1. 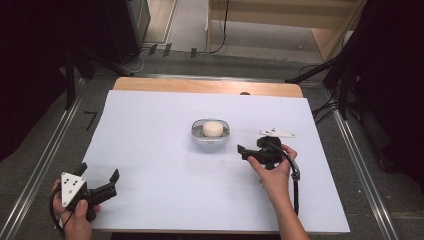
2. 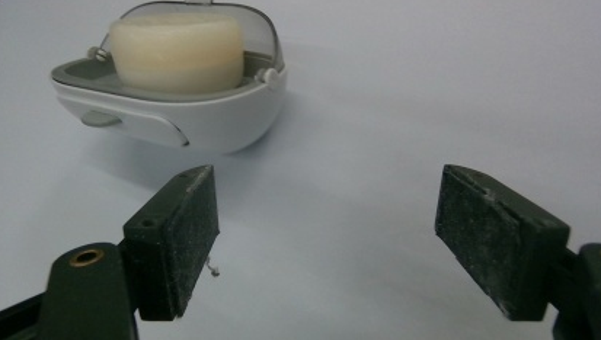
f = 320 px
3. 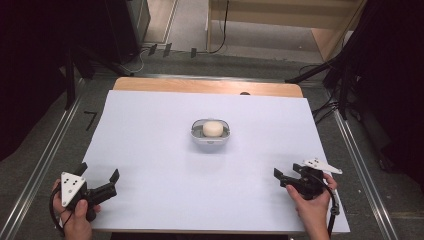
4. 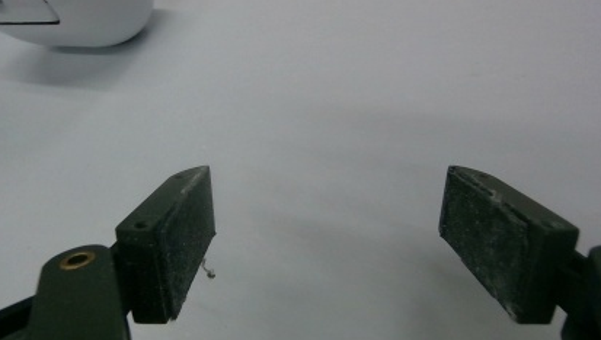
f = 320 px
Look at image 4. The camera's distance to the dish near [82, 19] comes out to 19.5 cm.
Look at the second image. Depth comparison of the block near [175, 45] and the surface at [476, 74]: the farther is the surface at [476, 74].
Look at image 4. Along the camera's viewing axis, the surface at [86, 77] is 22.9 cm out.
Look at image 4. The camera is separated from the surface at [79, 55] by 25.0 cm.
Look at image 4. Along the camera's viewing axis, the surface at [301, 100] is 16.7 cm out.
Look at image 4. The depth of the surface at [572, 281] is 6.0 cm.
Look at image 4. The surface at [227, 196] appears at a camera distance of 14.4 cm.
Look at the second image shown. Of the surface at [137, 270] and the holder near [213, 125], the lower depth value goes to the surface at [137, 270].
